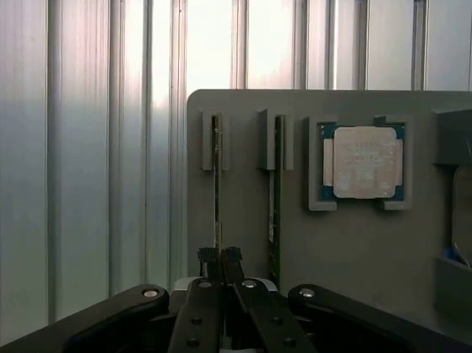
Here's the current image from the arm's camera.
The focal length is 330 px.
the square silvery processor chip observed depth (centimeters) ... 19.8
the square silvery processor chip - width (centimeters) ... 4.2
